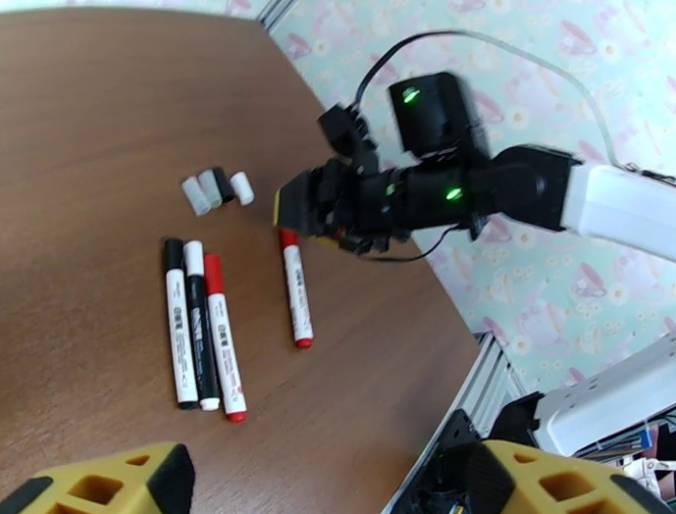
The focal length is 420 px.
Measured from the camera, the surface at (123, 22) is 43 cm away.
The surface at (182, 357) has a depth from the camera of 29 cm.
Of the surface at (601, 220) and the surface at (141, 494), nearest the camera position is the surface at (141, 494).
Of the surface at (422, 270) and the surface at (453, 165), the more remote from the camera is the surface at (422, 270).
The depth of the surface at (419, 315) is 55 cm.
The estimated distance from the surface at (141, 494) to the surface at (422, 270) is 57 cm.
